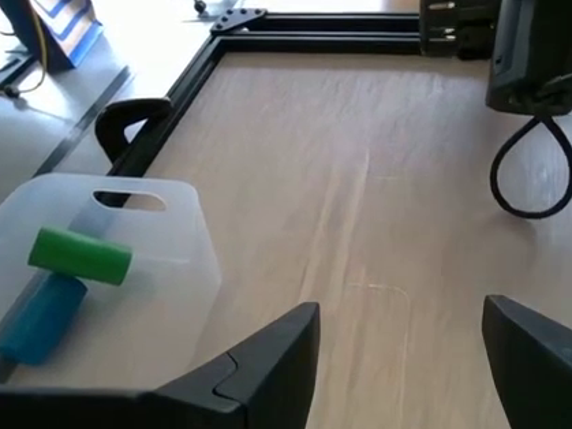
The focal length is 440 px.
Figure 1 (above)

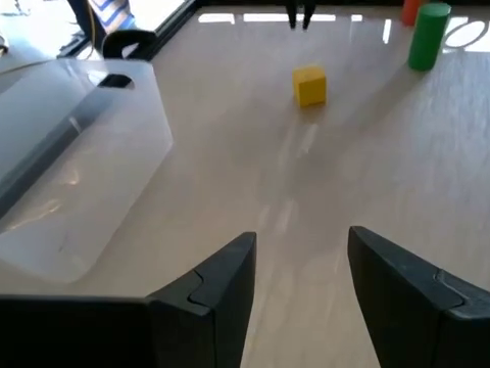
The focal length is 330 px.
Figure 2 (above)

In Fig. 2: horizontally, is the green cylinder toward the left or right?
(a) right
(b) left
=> (a)
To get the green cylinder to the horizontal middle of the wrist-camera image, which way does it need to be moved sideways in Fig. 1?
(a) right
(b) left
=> (a)
